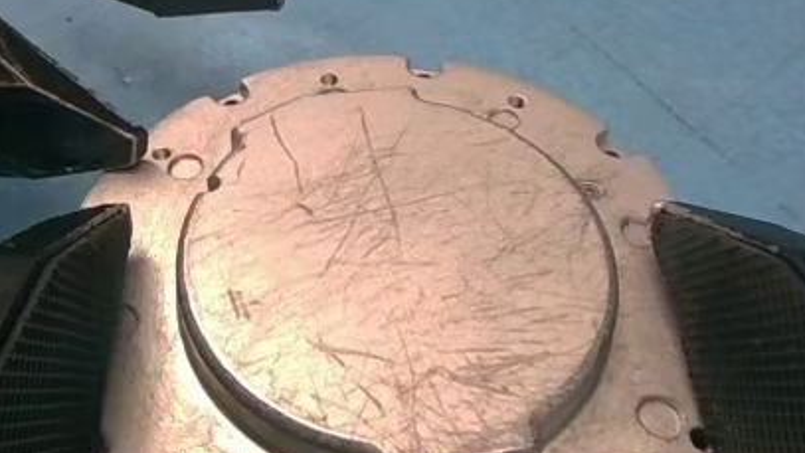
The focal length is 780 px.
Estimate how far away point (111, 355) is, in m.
0.09
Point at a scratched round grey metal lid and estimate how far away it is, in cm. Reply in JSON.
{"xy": [398, 376], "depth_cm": 8.4}
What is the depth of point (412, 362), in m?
0.09
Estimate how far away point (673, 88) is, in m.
0.20
